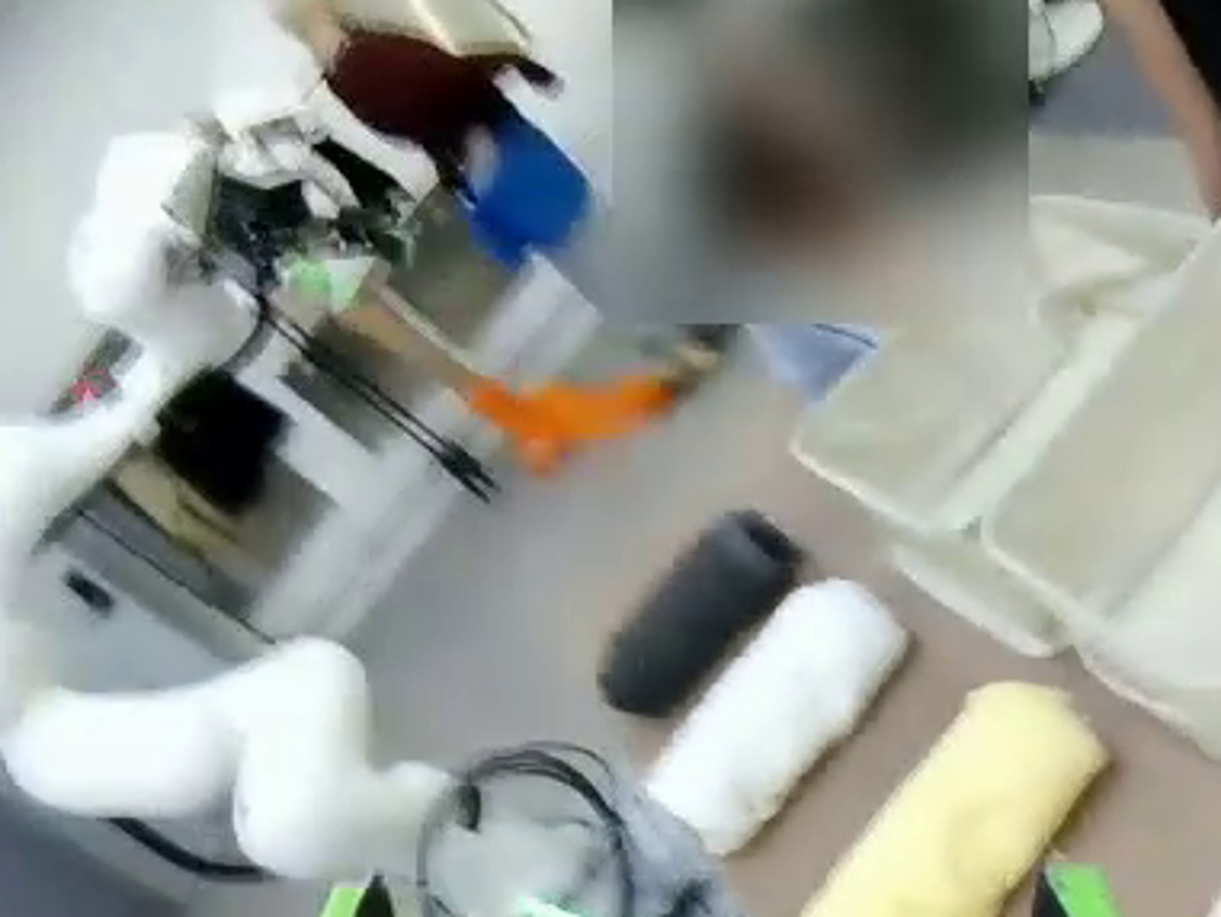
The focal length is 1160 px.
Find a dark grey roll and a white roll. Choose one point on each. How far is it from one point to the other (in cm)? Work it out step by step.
Dark grey roll: pixel (741, 562), depth: about 96.6 cm
White roll: pixel (828, 649), depth: about 80.4 cm
Offset in the image plane: about 8.3 cm
Depth offset = 96.6 - 80.4 = 16.2 cm
Total distance = sqrt(offset in the image plane^2 + depth offset^2) = sqrt(8.3^2 + 16.2^2) = 18.2 cm
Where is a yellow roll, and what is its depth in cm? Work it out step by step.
Position in the image: (963, 832)
Opposite edges: (884, 809), (1001, 900)
Size in the image = sqrt((1001 - 884)^2 + (900 - 809)^2) = 148 px
Real size: about 8.6 cm
Depth = focal length * real size / size in the image = 1160 * 8.6 / 148 = 67.4 cm
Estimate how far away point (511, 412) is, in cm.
400.5
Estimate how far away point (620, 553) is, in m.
3.326
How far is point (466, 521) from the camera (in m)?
4.370
